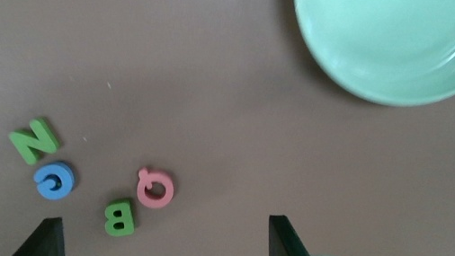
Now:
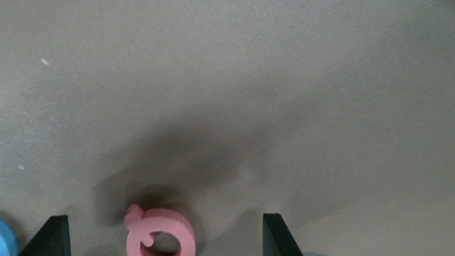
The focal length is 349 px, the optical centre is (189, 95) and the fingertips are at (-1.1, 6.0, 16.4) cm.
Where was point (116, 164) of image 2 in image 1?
[137, 143]
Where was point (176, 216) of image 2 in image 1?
[165, 174]
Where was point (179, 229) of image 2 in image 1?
[166, 181]
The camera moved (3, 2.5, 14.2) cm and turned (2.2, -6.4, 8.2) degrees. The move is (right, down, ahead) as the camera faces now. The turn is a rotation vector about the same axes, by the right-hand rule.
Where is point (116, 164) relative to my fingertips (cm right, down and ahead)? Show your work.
Same point in image 1: (137, 143)
Lens distortion: small
Without the rotation = (137, 143) rotated by (-2.2, 6.4, -8.2) degrees = (184, 160)
Parallax in x = 184 - 116 = 68 px
Pixels from centre = 184 - 189 = -5 px
Depth = (focal length * move right - pixels from centre * move ahead) / parallax = (349 * 3 - (-5) * 14.2) / 68 = (1047 - (-71)) / 68 = 1118 / 68 = 16.4 cm
Right of the camera = (x - centre x) * depth / focal length = (116 - 189) * 16.4 / 349 = -3.4 cm
Down from the camera = (y - centre y) * depth / focal length = (164 - 95) * 16.4 / 349 = 3.2 cm
Offset = (right, down, depth) - fingertips = (-3.4, 3.2, 16.4) - (-1.1, 6.0, 16.4) = (-2.3, -2.8, 0.0) cm
If I closed now, would that point be between the fingertips? no
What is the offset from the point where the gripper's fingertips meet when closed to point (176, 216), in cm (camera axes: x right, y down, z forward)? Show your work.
Same point in image 1: (165, 174)
Lens distortion: small
Without the rotation = (165, 174) rotated by (-2.2, 6.4, -8.2) degrees = (216, 188)
Parallax in x = 216 - 176 = 40 px
Pixels from centre = 216 - 189 = 27 px
Depth = (focal length * move right - pixels from centre * move ahead) / parallax = (349 * 3 - 27 * 14.2) / 40 = (1047 - 383.4) / 40 = 663.6 / 40 = 16.6 cm
Right of the camera = (x - centre x) * depth / focal length = (176 - 189) * 16.6 / 349 = -0.6 cm
Down from the camera = (y - centre y) * depth / focal length = (216 - 95) * 16.6 / 349 = 5.8 cm
Offset = (right, down, depth) - fingertips = (-0.6, 5.8, 16.6) - (-1.1, 6.0, 16.4) = (0.5, -0.2, 0.2) cm
If I closed now, would that point be between the fingertips? yes
